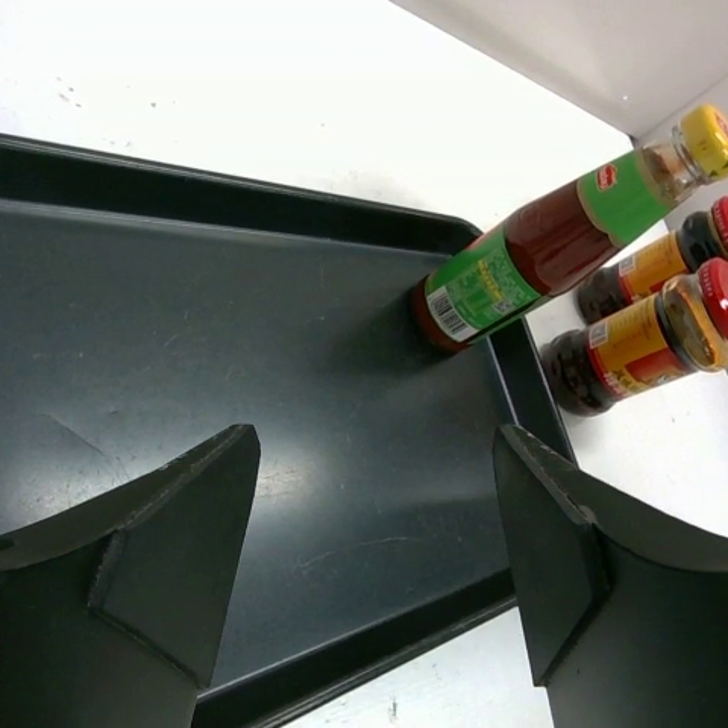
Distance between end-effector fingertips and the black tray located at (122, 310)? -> Distance from the claw tips to the black tray located at (122, 310) is estimated at 6.4 inches.
